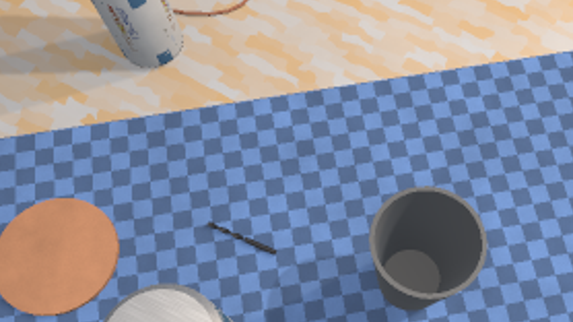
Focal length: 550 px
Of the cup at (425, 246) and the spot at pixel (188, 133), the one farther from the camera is the spot at pixel (188, 133).
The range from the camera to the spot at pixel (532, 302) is 37.8 cm.
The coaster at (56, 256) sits 43.0 cm from the camera.
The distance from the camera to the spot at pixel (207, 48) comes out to 50.7 cm.
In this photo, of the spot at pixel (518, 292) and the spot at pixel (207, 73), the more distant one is the spot at pixel (207, 73).
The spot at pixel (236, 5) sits 52.5 cm from the camera.
